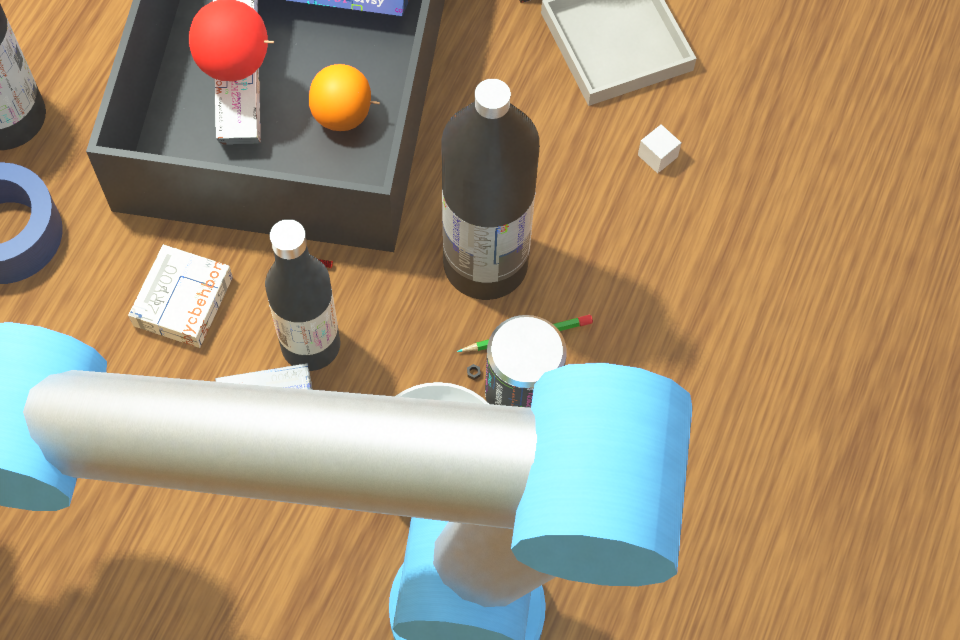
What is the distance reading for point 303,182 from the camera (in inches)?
57.28

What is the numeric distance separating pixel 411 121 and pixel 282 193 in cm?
15.9

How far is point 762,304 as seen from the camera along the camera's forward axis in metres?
1.541

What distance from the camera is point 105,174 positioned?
59.15 inches

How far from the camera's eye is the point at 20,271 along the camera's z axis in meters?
1.524

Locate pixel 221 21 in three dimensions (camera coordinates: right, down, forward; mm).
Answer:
(-256, -296, 1494)

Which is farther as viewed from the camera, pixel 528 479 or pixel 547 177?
pixel 547 177

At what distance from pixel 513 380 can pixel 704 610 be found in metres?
0.281

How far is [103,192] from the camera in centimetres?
153.8

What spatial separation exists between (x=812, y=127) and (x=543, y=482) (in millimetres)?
801

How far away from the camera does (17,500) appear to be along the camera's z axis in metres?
1.205

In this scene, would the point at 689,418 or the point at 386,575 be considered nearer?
the point at 689,418

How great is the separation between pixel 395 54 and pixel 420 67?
11.7cm

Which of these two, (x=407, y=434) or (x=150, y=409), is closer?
(x=407, y=434)

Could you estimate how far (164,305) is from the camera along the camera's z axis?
4.921ft

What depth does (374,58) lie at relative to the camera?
5.436 ft

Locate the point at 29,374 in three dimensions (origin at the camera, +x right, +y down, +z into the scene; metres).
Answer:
(-0.348, 0.042, 1.163)
